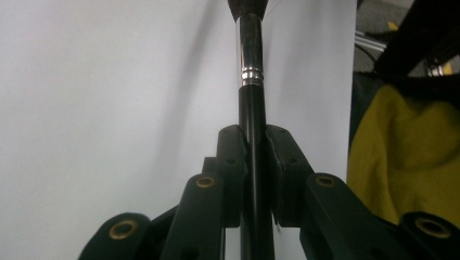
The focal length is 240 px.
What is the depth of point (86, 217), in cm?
13.6
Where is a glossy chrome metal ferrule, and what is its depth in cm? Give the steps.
Location: (247, 22)
Opposite edges: (238, 50), (262, 49)
Size in the image = sqrt((262 - 238)**2 + (50 - 49)**2) = 24 px
True size ~ 1.0 cm
Depth = focal length * true size / size in the image = 240 * 1.0 / 24 = 10.0 cm
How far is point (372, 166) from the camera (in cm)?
24.3
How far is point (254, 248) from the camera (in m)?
0.079
